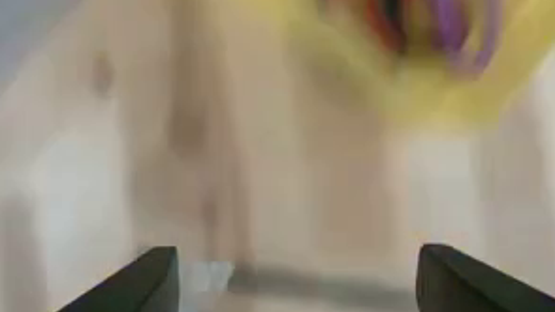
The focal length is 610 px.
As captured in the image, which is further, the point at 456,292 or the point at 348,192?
the point at 348,192

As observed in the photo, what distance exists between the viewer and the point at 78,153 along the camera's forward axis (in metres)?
0.298

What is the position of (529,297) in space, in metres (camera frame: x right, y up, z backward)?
(0.034, -0.019, -0.083)

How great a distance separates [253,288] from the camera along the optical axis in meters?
0.305

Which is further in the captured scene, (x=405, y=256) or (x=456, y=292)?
(x=405, y=256)

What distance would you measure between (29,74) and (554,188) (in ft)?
0.910

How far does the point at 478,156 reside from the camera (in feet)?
1.072

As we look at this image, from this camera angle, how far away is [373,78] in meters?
0.317

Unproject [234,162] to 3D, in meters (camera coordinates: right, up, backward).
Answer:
(-0.022, -0.003, -0.308)

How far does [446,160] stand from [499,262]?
6.0 cm

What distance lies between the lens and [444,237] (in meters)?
0.320

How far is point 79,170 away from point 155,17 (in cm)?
8.5

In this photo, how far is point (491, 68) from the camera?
30.1 centimetres

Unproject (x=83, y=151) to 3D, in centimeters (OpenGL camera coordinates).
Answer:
(-9.5, 0.2, -29.9)

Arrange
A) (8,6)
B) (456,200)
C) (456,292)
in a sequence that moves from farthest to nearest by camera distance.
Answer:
(456,200) > (8,6) > (456,292)

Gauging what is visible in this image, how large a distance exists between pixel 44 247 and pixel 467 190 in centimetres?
21.6

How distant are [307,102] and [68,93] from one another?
0.391ft

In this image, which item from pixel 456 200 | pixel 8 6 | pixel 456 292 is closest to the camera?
pixel 456 292

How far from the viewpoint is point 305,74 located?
0.317 meters

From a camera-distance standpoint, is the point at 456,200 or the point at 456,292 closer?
the point at 456,292

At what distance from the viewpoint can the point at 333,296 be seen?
310mm

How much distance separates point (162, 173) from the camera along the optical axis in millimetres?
303

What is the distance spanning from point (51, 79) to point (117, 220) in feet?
0.251
